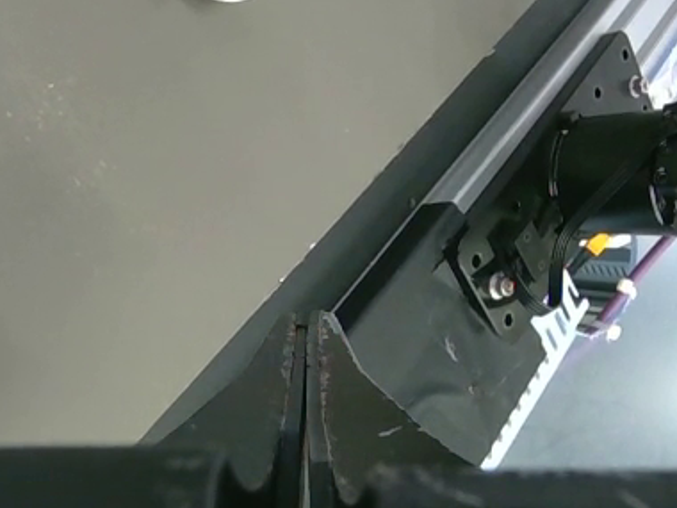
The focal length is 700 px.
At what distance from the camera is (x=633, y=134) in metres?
0.34

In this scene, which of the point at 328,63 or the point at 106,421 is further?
the point at 328,63

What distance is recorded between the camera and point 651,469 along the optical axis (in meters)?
0.03

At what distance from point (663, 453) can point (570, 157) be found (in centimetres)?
26.2

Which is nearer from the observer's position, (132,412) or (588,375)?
(132,412)

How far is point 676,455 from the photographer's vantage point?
51.5cm

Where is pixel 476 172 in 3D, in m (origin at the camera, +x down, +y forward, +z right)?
(-0.041, 0.349, 0.068)

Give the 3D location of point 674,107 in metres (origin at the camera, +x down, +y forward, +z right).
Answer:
(-0.066, 0.317, 0.150)

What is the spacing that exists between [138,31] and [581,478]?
0.741 feet

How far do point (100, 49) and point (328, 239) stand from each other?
124 mm

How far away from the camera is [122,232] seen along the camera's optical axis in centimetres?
22.9

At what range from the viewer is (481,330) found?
1.151 feet

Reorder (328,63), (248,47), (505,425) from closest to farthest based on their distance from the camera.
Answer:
(248,47)
(328,63)
(505,425)

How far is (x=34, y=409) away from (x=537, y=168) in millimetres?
265

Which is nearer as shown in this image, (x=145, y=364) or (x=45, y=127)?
(x=45, y=127)

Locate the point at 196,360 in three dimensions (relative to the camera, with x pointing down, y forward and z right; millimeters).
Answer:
(39, 251, -52)

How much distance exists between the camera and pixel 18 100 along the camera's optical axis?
0.20m

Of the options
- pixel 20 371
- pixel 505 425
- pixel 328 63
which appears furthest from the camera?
pixel 505 425

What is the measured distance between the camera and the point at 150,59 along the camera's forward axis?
0.759ft

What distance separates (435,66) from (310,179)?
9.2cm

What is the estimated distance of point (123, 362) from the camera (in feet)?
0.76

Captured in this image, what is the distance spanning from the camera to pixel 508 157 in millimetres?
361

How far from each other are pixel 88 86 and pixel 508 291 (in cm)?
22.3
